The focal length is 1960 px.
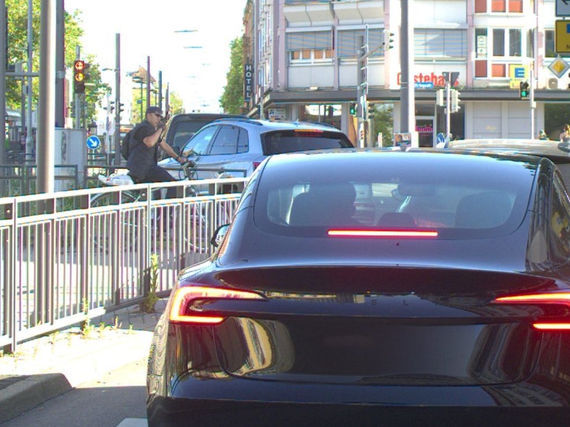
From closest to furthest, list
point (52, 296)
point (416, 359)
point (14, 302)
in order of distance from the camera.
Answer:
point (416, 359)
point (14, 302)
point (52, 296)

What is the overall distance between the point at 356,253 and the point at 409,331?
329 mm

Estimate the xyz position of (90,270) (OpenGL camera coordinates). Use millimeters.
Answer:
(-1277, -371, -12950)

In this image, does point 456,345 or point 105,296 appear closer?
point 456,345

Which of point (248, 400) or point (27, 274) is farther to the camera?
point (27, 274)

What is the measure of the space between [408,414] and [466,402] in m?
0.21

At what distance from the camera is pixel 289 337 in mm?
6903

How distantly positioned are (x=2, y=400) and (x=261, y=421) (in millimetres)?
3598

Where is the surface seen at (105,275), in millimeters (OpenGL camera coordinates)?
(-1202, -412, -13156)

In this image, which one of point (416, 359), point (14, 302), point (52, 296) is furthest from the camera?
point (52, 296)

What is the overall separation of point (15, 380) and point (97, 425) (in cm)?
95

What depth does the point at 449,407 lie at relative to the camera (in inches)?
268

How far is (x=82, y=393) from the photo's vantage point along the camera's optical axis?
11.2m

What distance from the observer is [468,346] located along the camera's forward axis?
6888 mm

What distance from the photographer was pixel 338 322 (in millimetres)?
6861

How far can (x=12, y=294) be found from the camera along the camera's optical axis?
11513 millimetres

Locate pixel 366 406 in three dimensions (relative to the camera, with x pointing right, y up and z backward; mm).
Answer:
(288, -672, -6907)

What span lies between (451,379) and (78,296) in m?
6.13

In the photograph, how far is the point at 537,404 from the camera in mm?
6768

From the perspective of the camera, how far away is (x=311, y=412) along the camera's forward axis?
692cm

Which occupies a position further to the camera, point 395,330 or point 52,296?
point 52,296

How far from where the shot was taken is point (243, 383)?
6.95 metres

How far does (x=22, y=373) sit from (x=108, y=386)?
1.87ft
